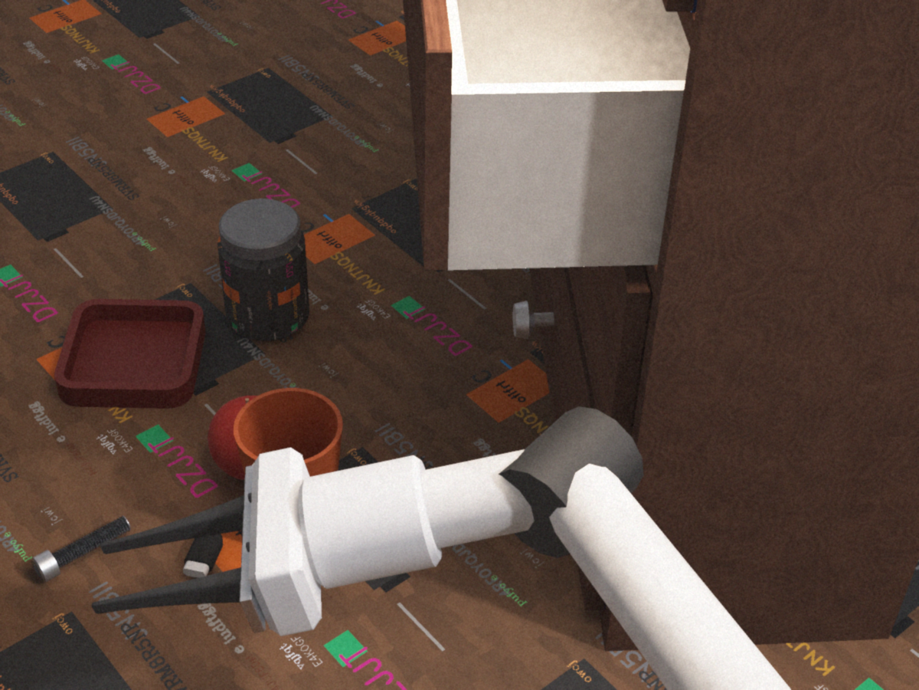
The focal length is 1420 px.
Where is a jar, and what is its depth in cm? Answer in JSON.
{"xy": [263, 269], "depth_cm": 106.5}
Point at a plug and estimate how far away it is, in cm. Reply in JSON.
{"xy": [202, 555], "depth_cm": 94.8}
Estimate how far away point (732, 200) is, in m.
0.67
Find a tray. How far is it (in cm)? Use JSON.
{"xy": [131, 353], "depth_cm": 110.3}
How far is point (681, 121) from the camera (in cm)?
65.1
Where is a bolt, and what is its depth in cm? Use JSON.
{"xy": [78, 548], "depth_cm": 95.0}
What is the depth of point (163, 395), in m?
1.06
